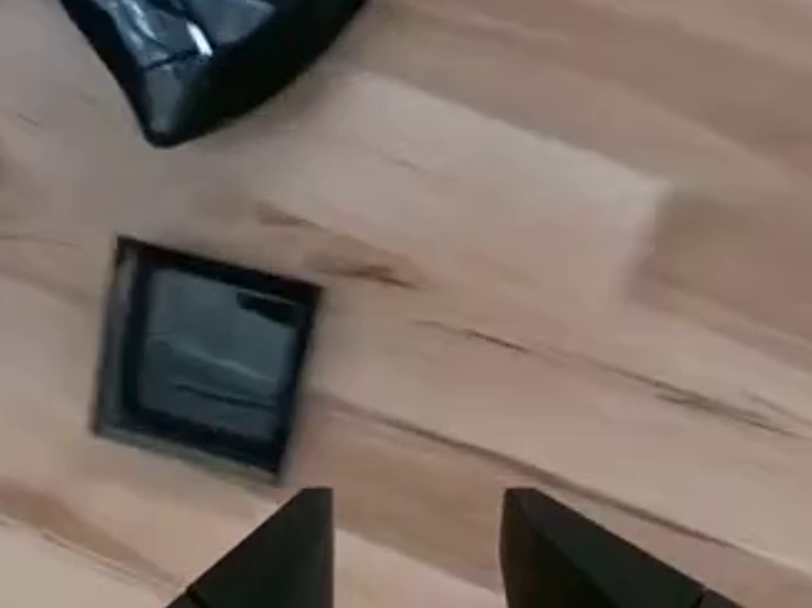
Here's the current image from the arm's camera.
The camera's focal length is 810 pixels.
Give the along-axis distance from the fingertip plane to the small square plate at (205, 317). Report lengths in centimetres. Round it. 14 cm
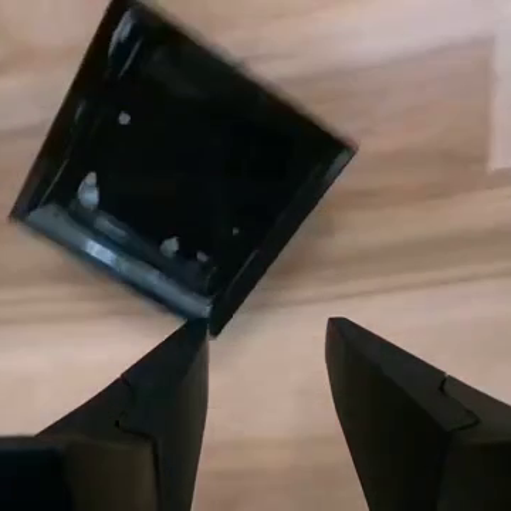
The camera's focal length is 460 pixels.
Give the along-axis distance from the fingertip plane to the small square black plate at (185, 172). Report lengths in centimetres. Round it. 3 cm
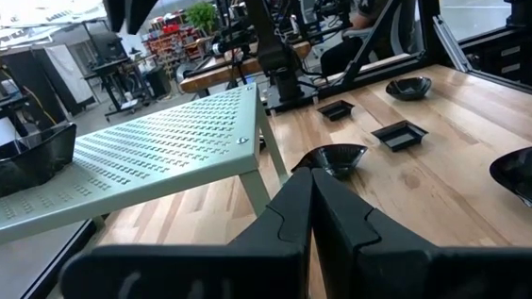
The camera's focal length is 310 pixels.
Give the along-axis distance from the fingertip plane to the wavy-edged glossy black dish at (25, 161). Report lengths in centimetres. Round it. 19 cm
